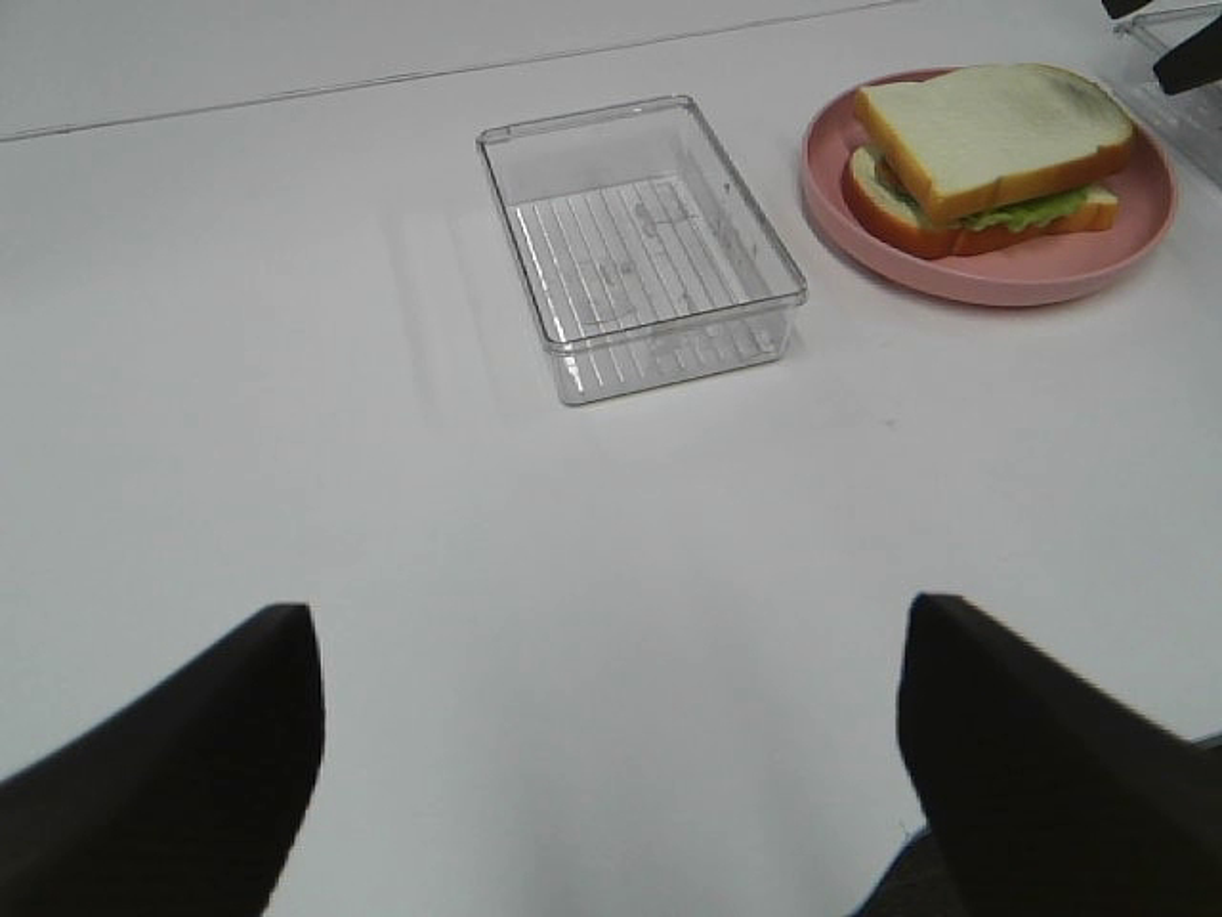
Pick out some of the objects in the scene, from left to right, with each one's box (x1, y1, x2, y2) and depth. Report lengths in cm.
1. pink plate: [802, 88, 1176, 306]; 52.6 cm
2. sandwich: [842, 63, 1136, 258]; 51.1 cm

